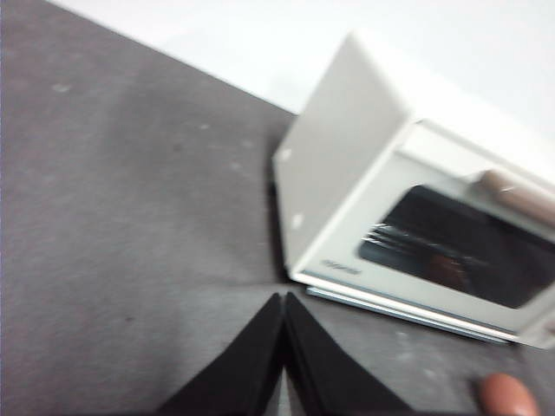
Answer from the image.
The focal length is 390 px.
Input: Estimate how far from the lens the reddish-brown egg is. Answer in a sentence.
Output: Its depth is about 38.6 cm.
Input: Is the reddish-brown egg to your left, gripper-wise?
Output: no
